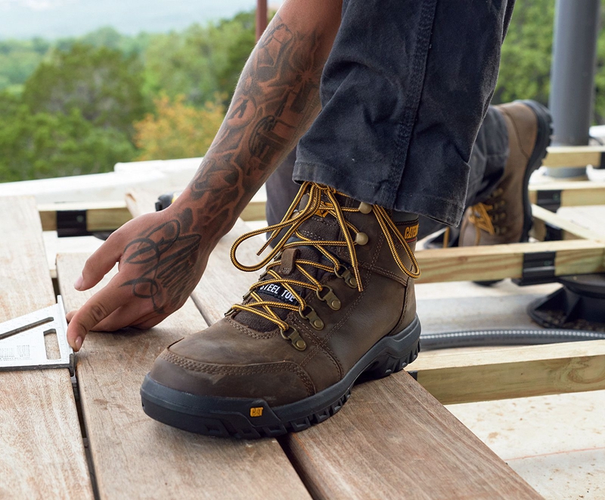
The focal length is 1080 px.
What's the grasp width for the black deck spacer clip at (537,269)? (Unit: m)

About 0.062 meters across.

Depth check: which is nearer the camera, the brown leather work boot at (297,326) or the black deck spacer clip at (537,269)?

The closer one is the brown leather work boot.

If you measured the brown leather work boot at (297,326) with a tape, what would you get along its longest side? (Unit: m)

It comes to about 0.298 meters.

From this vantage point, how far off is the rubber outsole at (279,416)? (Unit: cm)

Somewhere near 98.5 centimeters.

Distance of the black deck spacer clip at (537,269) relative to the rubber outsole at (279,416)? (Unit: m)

Close to 0.903 meters.

